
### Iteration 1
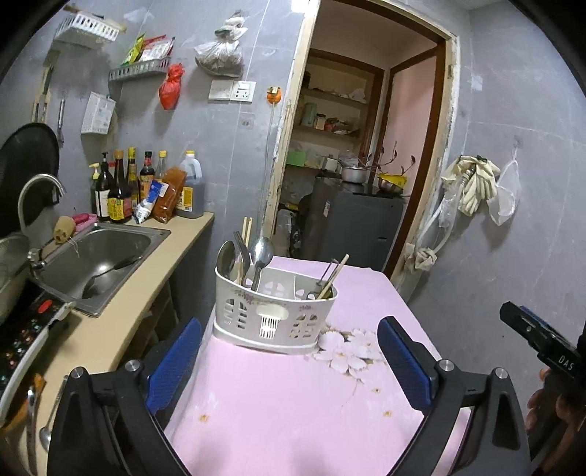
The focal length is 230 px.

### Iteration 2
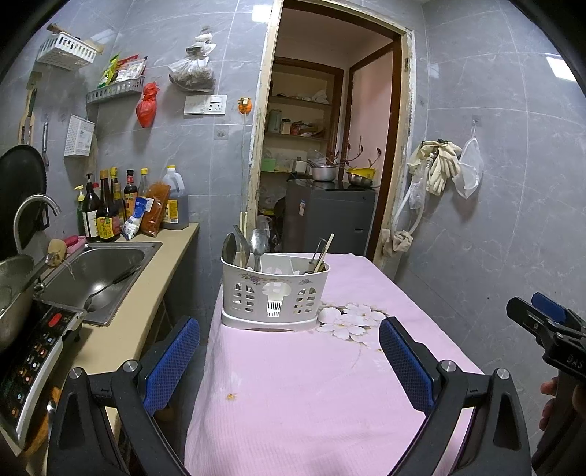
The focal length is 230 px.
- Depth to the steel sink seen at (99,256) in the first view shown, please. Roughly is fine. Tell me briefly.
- 59 cm from the camera.
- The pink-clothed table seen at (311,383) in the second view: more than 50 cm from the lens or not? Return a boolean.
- False
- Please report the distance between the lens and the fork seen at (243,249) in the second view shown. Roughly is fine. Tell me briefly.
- I'd say 37 cm.
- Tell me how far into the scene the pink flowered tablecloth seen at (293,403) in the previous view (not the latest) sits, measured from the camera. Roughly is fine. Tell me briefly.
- Looks like 28 cm.
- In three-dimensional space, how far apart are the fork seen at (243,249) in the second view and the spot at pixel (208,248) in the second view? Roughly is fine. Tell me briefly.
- Just about 66 cm.
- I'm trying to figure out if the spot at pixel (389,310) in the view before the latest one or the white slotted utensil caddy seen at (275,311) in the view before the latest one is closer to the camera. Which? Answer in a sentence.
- The white slotted utensil caddy seen at (275,311) in the view before the latest one is in front.
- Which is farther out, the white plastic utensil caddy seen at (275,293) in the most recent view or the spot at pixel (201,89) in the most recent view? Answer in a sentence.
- That's the spot at pixel (201,89) in the most recent view.
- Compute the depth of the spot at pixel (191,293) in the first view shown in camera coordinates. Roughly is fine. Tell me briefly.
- That's 105 cm.
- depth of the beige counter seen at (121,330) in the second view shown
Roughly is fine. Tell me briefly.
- It's about 32 cm away.
